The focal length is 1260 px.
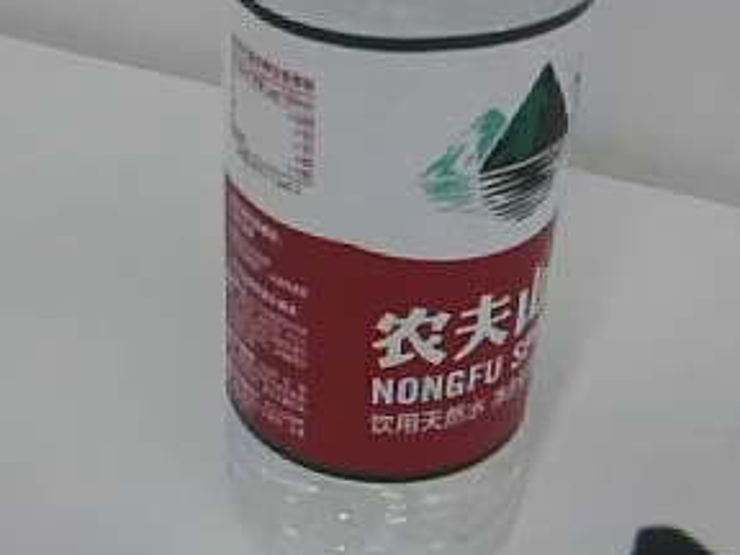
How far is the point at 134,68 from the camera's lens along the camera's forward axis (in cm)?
47.5

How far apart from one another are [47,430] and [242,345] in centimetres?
7.7

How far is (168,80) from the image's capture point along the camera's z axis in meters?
0.451

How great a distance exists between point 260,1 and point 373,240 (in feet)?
0.141

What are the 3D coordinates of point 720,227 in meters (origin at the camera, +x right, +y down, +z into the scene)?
(0.104, -0.015, 0.386)

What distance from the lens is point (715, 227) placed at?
0.386 meters

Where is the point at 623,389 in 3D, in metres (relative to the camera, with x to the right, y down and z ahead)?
(0.063, 0.028, 0.319)

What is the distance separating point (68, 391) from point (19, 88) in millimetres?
171

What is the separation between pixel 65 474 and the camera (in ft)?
0.924

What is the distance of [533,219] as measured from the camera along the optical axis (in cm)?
22.0

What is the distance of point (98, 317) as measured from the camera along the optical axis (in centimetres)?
33.1

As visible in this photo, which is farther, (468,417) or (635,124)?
(635,124)

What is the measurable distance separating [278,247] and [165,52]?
26.6 centimetres

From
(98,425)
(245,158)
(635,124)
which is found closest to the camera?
(245,158)

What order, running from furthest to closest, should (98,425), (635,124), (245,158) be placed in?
(635,124) → (98,425) → (245,158)

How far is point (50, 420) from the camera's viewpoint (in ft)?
0.972

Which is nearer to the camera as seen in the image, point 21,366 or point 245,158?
point 245,158

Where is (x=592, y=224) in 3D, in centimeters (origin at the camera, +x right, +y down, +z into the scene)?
(6.7, -1.6, 38.6)

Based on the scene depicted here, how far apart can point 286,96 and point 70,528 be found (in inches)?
4.60

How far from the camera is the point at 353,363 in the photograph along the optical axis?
22.5cm

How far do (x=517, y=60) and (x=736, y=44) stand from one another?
0.209 m

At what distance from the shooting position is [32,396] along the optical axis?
0.303 m

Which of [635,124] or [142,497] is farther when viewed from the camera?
[635,124]
